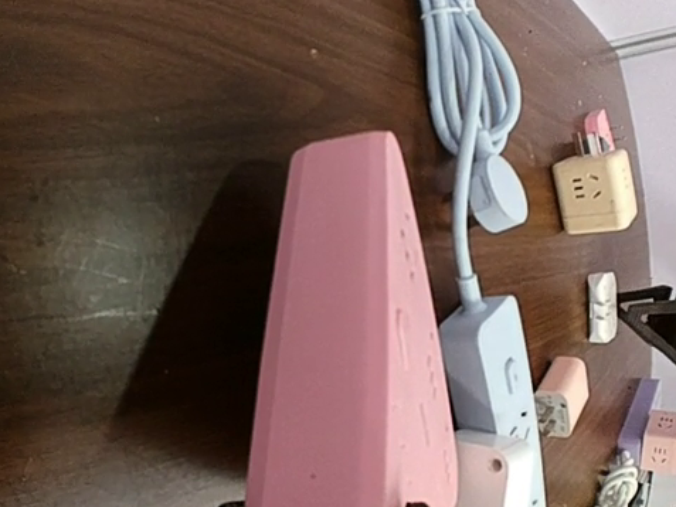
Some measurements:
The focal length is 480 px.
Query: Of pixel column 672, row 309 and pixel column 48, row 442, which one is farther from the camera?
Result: pixel column 672, row 309
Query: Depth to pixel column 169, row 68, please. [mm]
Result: 141
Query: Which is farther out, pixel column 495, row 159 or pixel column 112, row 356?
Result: pixel column 495, row 159
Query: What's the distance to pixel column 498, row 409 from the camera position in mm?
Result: 215
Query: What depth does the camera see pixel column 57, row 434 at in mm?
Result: 109
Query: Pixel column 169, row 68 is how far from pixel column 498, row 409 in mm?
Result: 204
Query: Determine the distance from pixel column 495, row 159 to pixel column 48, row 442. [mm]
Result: 217
